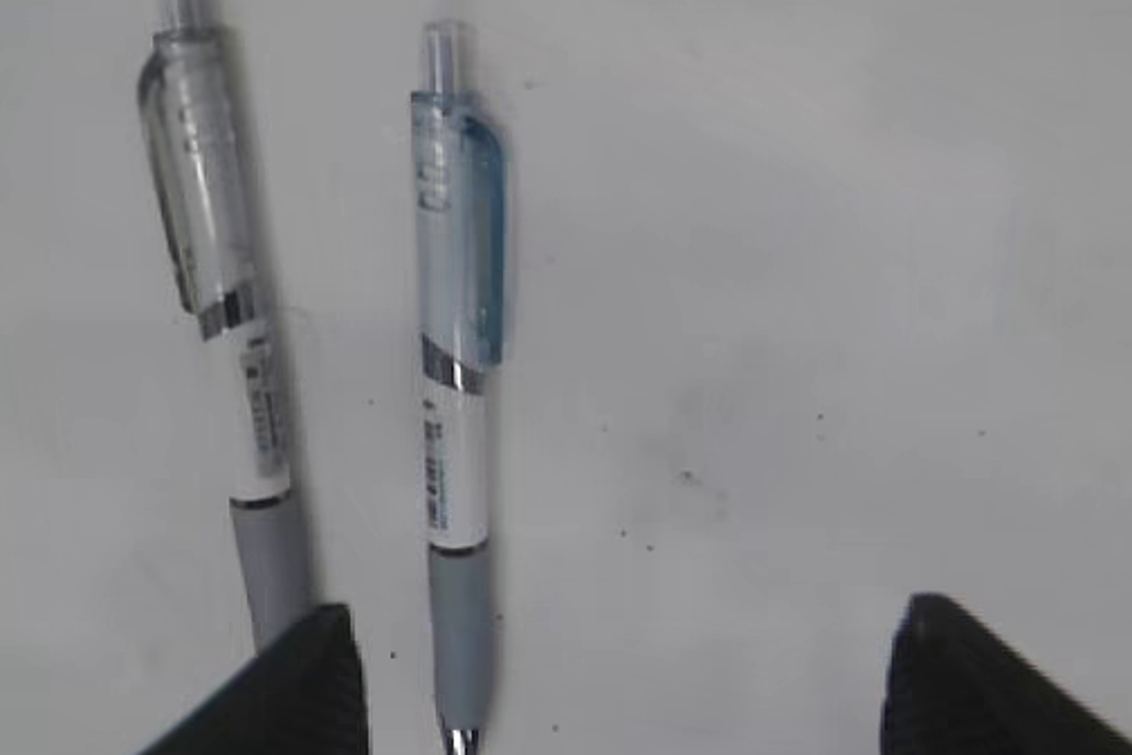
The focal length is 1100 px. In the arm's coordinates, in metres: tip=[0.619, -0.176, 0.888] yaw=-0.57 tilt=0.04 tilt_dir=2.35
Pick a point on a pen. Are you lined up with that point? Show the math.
Pen: at (183, 93)
Spot straight below the gripper: (629, 328)
Offset right in the image ≈ -0.076 m
Offset up in the image ≈ 0.043 m
Image right, in the arm's axes = (cos(yaw), sin(yaw)) = (cos(-0.57), sin(-0.57)) = (0.842, -0.540)
Image up, in the arm's axes = (-sin(yaw), cos(yaw)) = (0.540, 0.842)
Move = offset right * image right + offset up * image up = -0.076 * (0.842, -0.540) + 0.043 * (0.540, 0.842) = (-0.041, 0.077) m
Goal = tip + move = (0.619, -0.176) + (-0.041, 0.077) = (0.578, -0.099) m
Length of the move = sqrt((-0.041)^2 + 0.077^2) = 0.087 m
Lined up (within 0.02 m)? 0.087 >= 0.02, so no
